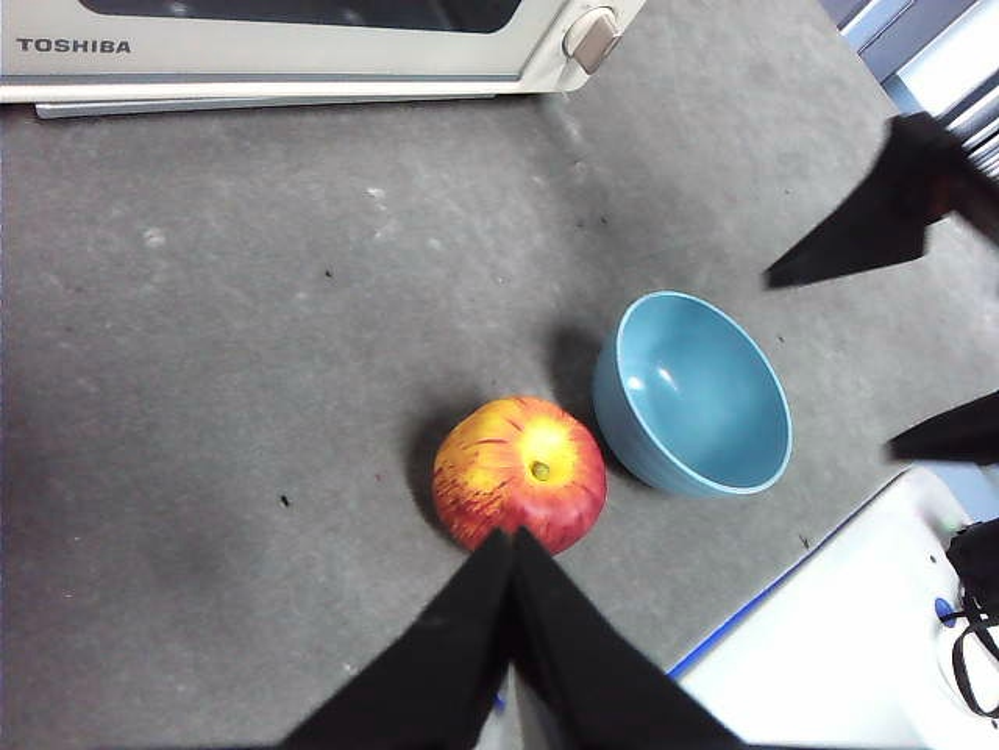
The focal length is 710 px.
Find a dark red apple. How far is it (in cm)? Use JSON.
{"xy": [520, 472], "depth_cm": 30.2}
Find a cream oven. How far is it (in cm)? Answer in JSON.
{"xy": [312, 53], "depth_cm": 36.4}
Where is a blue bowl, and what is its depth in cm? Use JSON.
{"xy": [695, 392], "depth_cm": 44.8}
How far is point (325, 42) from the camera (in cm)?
36.2
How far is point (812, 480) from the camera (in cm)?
49.2
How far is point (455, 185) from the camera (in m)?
0.45
